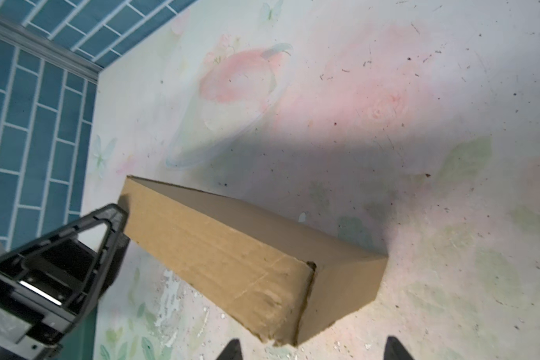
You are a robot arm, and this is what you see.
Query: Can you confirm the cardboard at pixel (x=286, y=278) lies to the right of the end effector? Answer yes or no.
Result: no
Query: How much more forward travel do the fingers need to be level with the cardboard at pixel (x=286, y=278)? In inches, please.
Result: About 1.7 inches along the axis.
